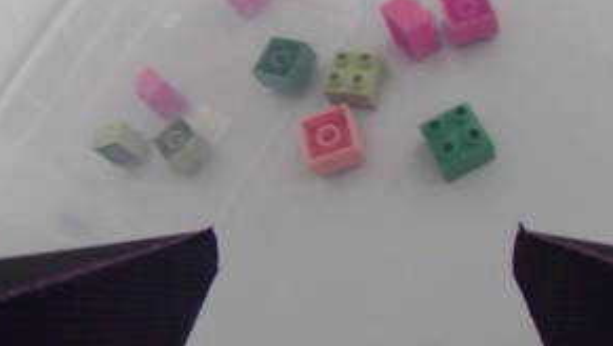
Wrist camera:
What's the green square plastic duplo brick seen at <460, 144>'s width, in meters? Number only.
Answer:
0.031
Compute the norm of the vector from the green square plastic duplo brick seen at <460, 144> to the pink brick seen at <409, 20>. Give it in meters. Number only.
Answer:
0.089
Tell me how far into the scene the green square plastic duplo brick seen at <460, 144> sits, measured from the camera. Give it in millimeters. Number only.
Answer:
252
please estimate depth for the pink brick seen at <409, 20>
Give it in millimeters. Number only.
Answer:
293
